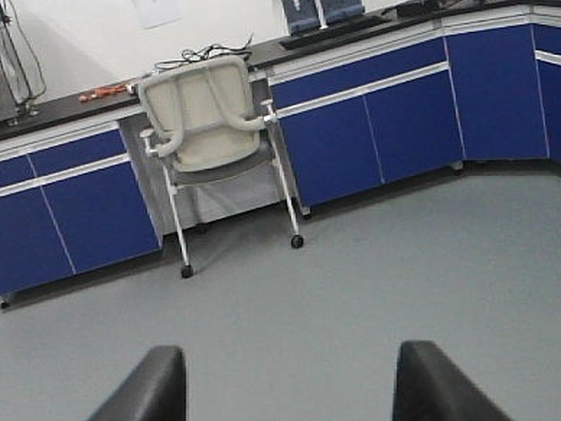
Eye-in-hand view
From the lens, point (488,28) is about 9.5 ft away.
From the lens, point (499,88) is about 9.8 ft away.
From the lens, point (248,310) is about 8.4 ft away.
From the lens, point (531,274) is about 7.5 ft away.
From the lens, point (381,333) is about 7.2 ft away.
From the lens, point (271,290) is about 8.8 ft away.
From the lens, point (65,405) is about 7.5 ft away.
